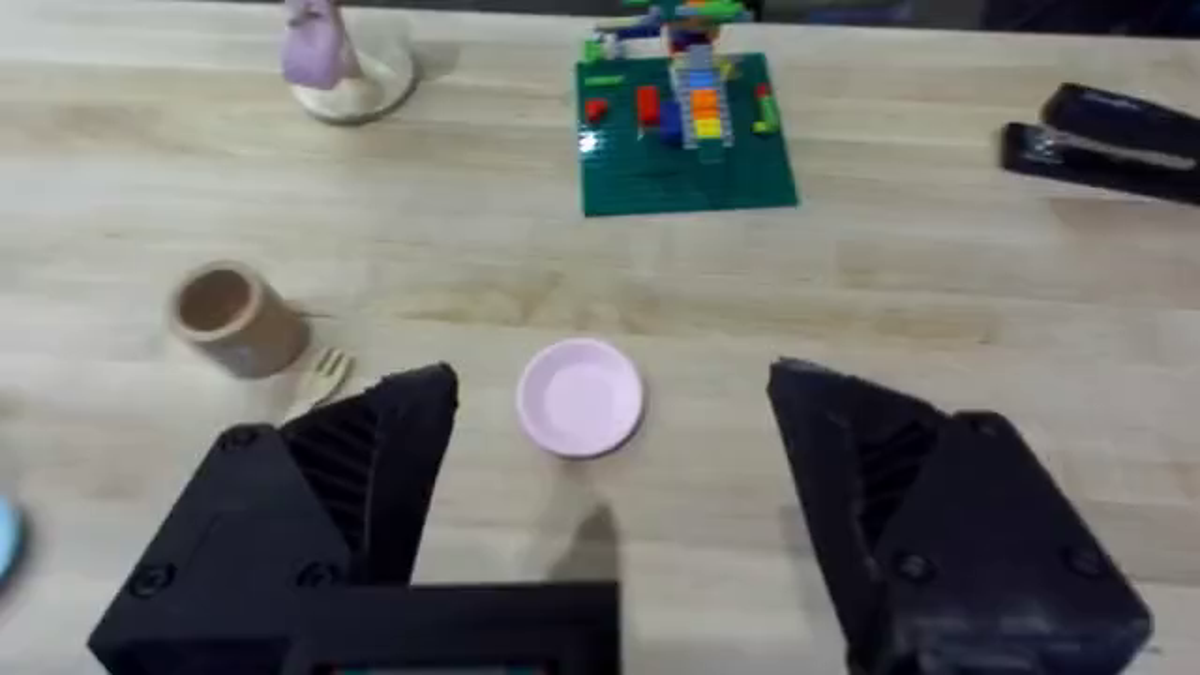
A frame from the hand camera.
[request] Set the gripper width for the pink plate: how wide is it (m)?
[reply] 0.082
